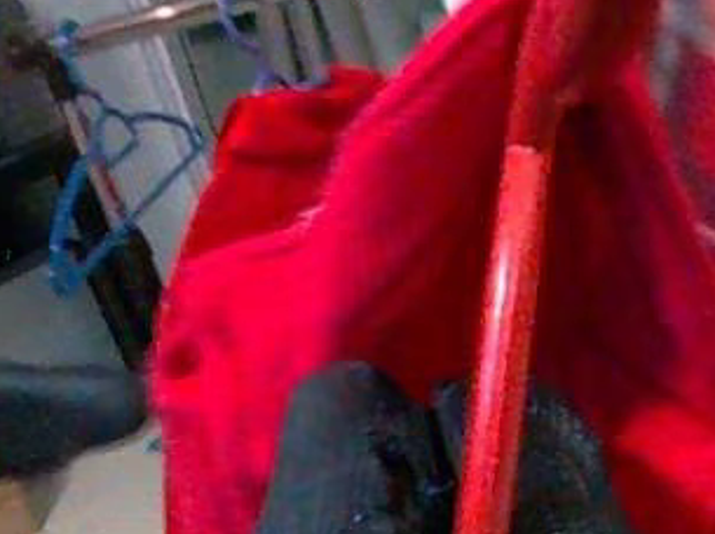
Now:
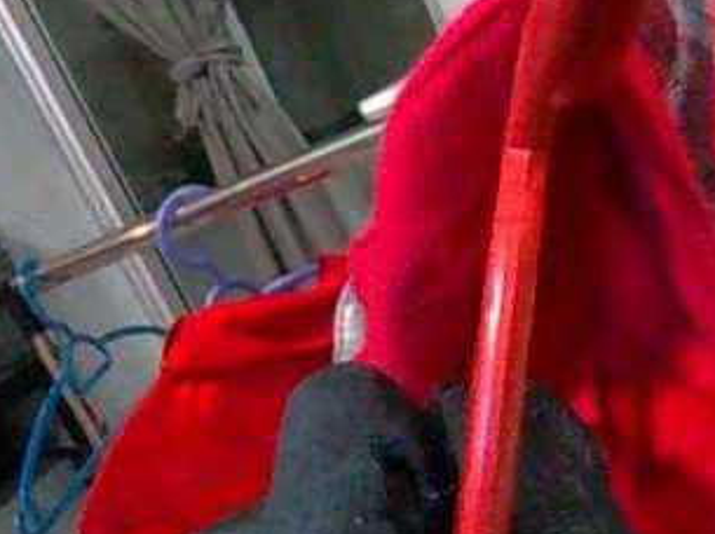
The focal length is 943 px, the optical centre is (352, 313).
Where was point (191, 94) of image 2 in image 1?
out of view
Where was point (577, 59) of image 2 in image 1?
on the gripper
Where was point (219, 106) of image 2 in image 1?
out of view
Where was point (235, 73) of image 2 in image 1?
out of view
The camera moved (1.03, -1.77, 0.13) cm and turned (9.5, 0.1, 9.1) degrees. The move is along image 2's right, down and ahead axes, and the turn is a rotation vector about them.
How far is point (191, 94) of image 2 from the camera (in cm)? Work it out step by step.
In image 1: out of view, so can't triangulate
Depth by eye ~ 131.1 cm
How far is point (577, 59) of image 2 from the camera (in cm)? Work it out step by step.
In image 1: it moves with the camera, so can't triangulate
Depth by eye ~ 7.5 cm
